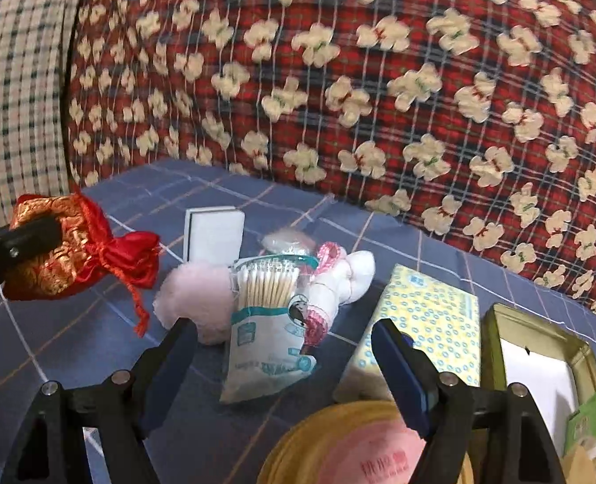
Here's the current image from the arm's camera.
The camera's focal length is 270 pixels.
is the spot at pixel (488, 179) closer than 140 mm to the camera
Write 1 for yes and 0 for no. 0
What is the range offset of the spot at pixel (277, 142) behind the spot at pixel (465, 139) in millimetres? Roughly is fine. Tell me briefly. 116 mm more distance.
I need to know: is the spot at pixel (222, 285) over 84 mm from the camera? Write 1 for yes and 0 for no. 1
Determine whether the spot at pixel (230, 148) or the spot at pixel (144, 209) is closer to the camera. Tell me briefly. Going with the spot at pixel (144, 209).
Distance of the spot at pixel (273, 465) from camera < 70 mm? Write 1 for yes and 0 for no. 0
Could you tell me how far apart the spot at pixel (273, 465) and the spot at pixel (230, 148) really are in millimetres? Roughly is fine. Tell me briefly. Just about 511 mm.
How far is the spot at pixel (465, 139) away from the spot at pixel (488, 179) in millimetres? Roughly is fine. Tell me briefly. Straight line: 75 mm.
